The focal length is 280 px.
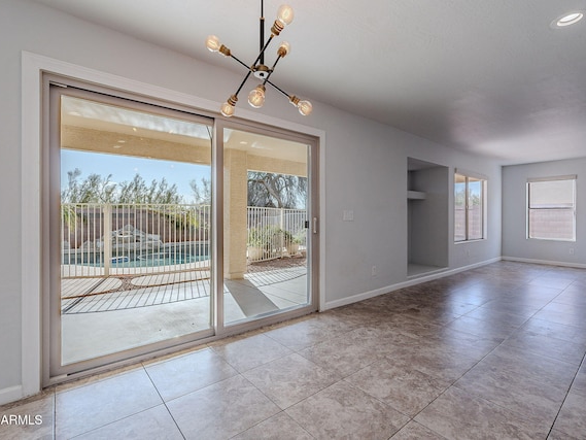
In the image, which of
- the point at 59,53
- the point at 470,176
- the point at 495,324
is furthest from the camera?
the point at 470,176

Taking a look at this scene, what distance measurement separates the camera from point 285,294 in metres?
3.63

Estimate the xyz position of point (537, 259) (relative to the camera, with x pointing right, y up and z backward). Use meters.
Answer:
(6.06, -0.97, -6.93)

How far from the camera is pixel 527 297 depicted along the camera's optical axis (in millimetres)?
4021

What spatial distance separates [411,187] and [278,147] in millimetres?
4070

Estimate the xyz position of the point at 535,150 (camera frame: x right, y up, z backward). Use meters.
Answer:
(4.92, 1.40, -5.68)

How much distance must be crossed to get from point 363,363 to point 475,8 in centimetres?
265

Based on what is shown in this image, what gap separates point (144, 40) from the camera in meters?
2.28

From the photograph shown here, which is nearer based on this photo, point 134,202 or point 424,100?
point 134,202

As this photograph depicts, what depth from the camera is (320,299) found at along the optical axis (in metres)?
3.49

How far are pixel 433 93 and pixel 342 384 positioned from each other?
3.07 metres

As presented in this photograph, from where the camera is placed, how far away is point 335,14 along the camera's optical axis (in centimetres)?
195

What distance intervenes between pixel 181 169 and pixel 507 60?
3.16m

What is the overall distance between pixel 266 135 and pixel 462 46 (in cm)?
193

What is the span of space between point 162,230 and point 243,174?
103 centimetres

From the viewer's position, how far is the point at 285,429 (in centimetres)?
156

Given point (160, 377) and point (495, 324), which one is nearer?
point (160, 377)

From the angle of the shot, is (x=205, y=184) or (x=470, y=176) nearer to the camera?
(x=205, y=184)

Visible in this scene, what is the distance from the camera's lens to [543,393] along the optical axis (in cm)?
185

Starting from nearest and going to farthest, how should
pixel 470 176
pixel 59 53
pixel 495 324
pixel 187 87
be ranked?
pixel 59 53 < pixel 187 87 < pixel 495 324 < pixel 470 176

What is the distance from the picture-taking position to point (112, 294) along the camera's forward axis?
317 cm

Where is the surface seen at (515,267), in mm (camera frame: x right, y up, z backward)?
(5072, -1079, -6376)

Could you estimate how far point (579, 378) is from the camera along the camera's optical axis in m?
2.00
